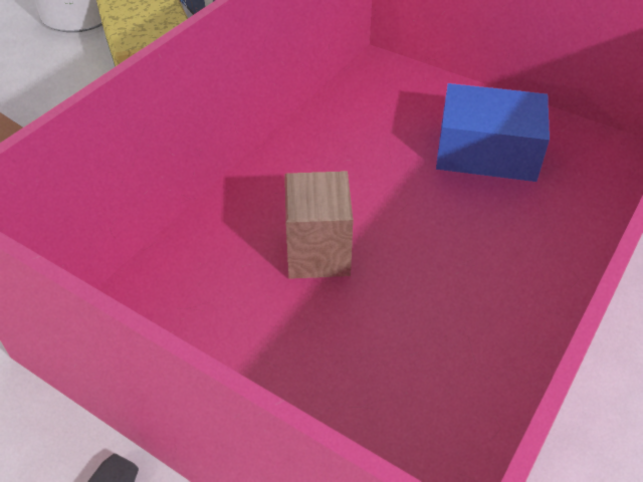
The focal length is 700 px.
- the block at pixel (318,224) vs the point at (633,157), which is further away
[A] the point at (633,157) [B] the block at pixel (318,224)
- [A]
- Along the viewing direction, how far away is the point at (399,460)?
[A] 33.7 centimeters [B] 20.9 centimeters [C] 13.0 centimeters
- [A]
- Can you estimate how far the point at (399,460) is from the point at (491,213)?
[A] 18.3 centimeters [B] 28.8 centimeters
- [A]
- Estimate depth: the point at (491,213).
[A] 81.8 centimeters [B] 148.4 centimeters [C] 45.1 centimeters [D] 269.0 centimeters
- [C]
